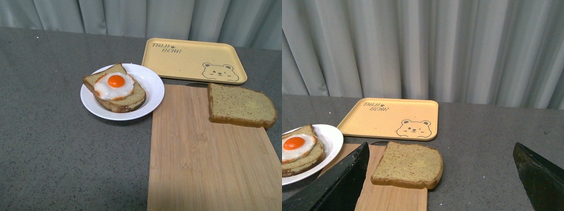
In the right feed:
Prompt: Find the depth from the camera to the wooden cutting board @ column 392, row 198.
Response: 340 millimeters

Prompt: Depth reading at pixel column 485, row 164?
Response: 431 millimeters

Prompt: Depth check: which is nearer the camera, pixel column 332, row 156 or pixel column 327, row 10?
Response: pixel column 332, row 156

